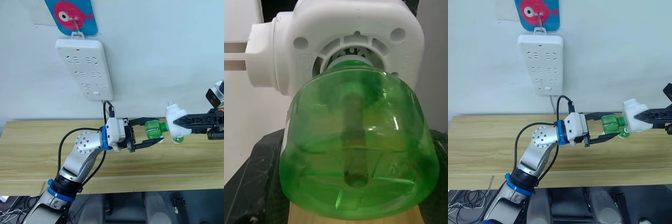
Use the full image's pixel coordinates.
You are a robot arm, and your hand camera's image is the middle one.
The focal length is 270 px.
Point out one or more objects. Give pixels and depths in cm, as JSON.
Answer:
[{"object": "dark wick rod", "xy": [354, 132], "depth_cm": 6.2}]

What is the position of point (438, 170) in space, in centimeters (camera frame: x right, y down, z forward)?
(2.6, 1.5, 6.9)

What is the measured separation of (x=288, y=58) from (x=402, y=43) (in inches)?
1.73

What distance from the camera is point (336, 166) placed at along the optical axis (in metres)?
0.07

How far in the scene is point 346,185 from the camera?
68 millimetres

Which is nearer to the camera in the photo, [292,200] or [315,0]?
[292,200]

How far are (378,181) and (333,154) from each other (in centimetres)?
1.4

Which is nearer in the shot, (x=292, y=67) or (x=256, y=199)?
(x=256, y=199)

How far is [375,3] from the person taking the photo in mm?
97

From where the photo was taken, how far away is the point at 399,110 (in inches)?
2.72

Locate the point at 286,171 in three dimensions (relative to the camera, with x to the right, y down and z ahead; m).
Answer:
(-0.012, 0.015, 0.067)

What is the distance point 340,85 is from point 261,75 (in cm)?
5.0

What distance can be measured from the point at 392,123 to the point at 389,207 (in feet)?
0.08

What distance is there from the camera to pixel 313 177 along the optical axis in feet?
0.22

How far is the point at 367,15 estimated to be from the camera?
97mm

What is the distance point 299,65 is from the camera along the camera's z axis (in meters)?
0.11

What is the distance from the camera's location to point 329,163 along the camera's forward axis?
0.07 metres
